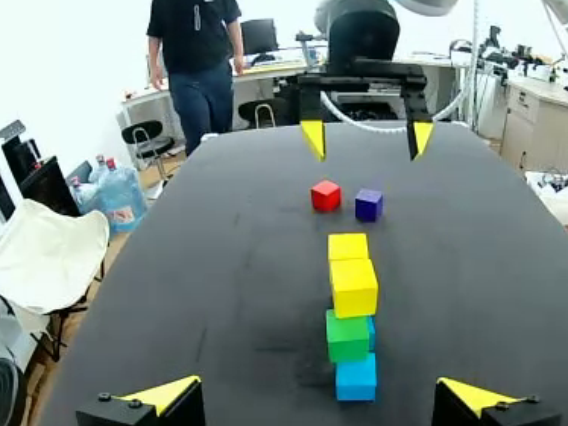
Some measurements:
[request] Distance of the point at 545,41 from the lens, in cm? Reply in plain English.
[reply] The distance from the camera to the point at 545,41 is 183 cm.
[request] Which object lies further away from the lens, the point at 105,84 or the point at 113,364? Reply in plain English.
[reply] Looking at the point at 105,84 and the point at 113,364, the one further back is the point at 105,84.
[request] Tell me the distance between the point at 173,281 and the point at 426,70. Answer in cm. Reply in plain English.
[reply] distance from the point at 173,281 to the point at 426,70 is roughly 294 cm
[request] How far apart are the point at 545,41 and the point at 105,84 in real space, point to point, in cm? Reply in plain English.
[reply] The point at 545,41 and the point at 105,84 sit about 391 cm from each other.
